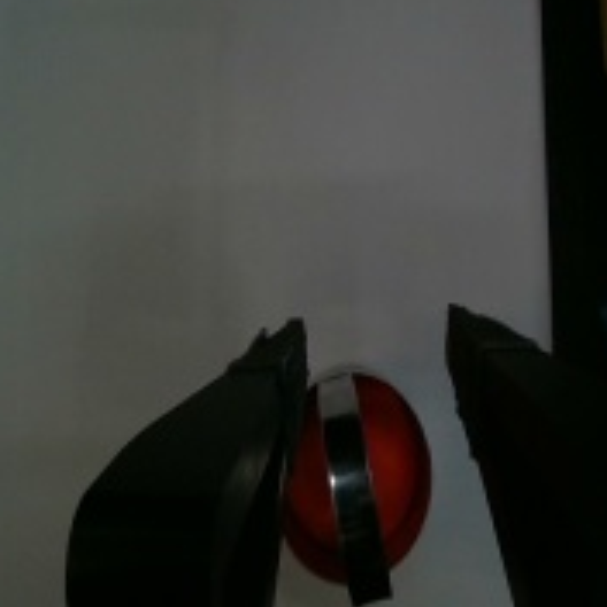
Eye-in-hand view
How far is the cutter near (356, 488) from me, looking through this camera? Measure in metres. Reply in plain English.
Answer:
The cutter near (356, 488) appears at a camera distance of 0.141 m.
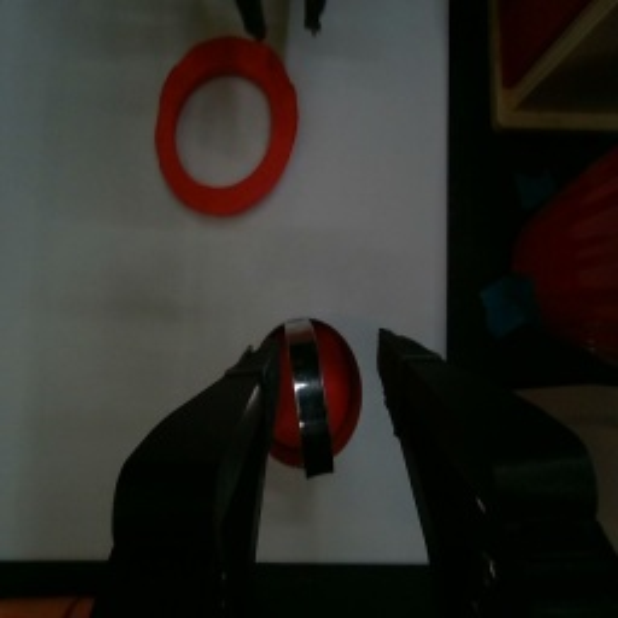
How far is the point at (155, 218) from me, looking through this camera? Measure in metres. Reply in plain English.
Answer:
The point at (155, 218) appears at a camera distance of 0.196 m.
